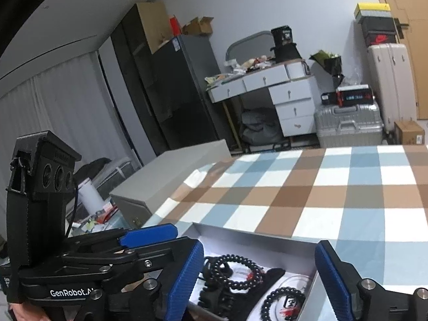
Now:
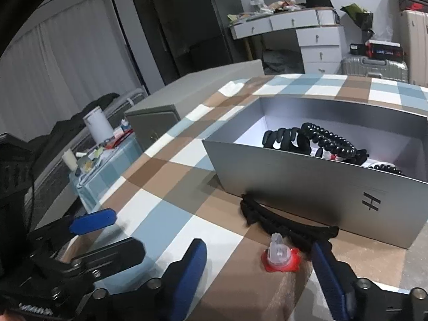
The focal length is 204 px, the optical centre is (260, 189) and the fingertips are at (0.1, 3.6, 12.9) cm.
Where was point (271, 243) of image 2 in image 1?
out of view
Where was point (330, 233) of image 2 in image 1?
out of view
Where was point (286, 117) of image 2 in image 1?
[217, 240]
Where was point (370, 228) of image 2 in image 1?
out of view
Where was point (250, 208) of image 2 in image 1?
[186, 319]
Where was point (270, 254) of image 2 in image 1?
out of view
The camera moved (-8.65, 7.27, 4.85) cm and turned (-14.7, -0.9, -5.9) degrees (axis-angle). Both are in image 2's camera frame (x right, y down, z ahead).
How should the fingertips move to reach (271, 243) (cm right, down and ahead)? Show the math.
Match in image 1: out of view, so can't triangulate
Depth ~ 12.8 cm
Right of the camera = (x - centre x) * depth / focal length = (271 - 260) * 12.8 / 204 = 0.7 cm
Down from the camera = (y - centre y) * depth / focal length = (243 - 189) * 12.8 / 204 = 3.4 cm
Offset = (right, down, depth) - fingertips = (0.7, 3.4, 12.8) - (0.1, 3.6, 12.9) = (0.6, -0.2, -0.1) cm
Between the fingers? yes
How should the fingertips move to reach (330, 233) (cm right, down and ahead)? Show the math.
Match in image 1: out of view, so can't triangulate
Depth ~ 13.9 cm
Right of the camera ~ 5.1 cm
Down from the camera ~ 3.2 cm
Offset = (right, down, depth) - fingertips = (5.1, 3.2, 13.9) - (0.1, 3.6, 12.9) = (5.0, -0.4, 1.0) cm
Between the fingers? maybe
